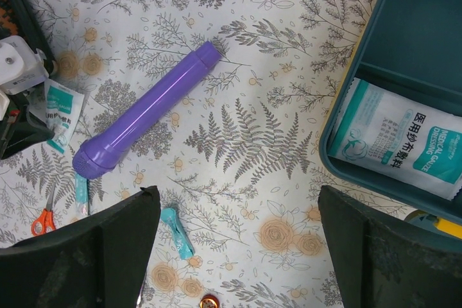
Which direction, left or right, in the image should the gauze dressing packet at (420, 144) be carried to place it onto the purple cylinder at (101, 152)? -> left
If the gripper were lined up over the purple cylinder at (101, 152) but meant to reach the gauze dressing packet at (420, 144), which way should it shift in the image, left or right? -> right
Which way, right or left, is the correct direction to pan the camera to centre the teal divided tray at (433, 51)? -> right
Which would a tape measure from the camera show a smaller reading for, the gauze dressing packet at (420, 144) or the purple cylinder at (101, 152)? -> the gauze dressing packet
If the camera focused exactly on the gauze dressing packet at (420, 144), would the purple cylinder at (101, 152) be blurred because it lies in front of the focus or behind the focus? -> behind the focus
